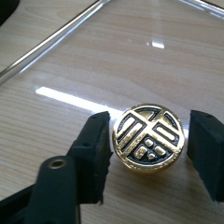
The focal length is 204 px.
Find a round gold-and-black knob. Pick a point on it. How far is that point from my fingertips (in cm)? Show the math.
Where the fingertips would meet: pixel (148, 123), depth: about 11.2 cm
Round gold-and-black knob: pixel (148, 137), depth: about 8.3 cm
Forward = object depth - fingertip depth = 8.3 - 11.2 = -2.9 cm
Right of the fingertips: about -0.2 cm
Down from the fingertips: about 0.4 cm
Straight-line distance = sqrt(forward^2 + right^2 + down^2) = sqrt((-2.9)^2 + (-0.2)^2 + 0.4^2) = 2.9 cm
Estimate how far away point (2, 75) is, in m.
0.16
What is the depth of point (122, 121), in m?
0.09
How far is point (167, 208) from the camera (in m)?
0.10
